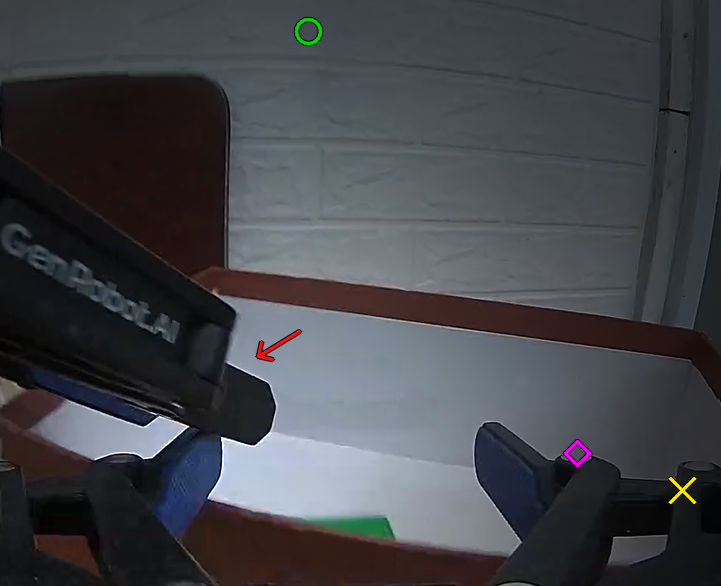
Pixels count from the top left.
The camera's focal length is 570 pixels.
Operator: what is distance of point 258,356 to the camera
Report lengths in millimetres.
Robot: 321 mm
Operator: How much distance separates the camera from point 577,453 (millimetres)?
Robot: 290 mm
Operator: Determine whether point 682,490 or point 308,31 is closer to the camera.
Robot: point 682,490
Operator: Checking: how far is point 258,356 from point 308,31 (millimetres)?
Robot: 304 mm
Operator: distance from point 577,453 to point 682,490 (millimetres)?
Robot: 232 mm
